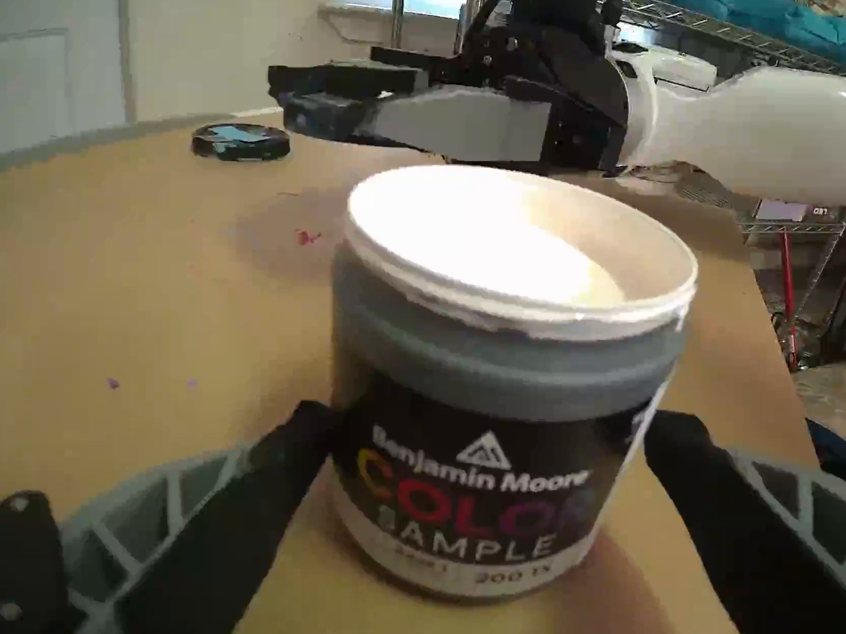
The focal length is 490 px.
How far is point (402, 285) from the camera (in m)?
0.078
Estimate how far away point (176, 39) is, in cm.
88.2
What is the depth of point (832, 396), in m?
1.337
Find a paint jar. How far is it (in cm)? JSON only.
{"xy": [513, 308], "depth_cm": 7.4}
